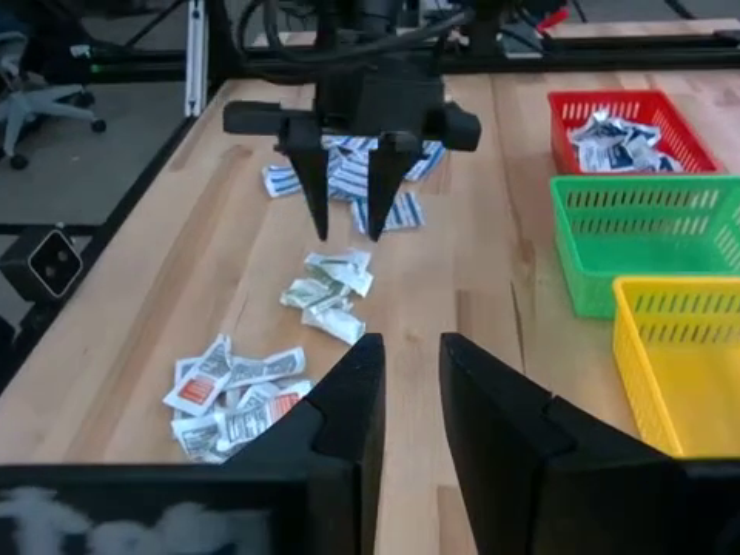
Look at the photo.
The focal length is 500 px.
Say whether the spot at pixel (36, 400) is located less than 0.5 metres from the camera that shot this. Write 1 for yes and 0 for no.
1
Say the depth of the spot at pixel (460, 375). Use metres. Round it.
That's 0.09 metres.
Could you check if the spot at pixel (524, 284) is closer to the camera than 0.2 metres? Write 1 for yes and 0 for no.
0
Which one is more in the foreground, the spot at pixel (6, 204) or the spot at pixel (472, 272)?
The spot at pixel (472, 272) is closer to the camera.
